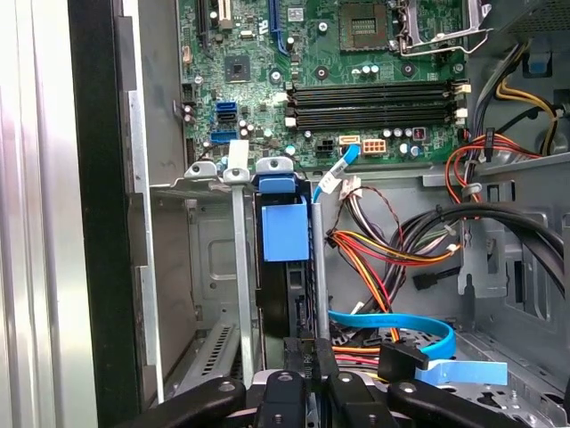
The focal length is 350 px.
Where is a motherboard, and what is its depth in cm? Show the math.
Position in the image: (305, 79)
Endpoints: (183, 84), (457, 84)
Size in pixels = 457 − 183 = 274 px
Actual size ≈ 22.8 cm
Depth = focal length × actual size ÷ size in pixels = 350 × 22.8 ÷ 274 = 29.1 cm
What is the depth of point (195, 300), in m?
0.32
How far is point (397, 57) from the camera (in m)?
0.30
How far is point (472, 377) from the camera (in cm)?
12.3
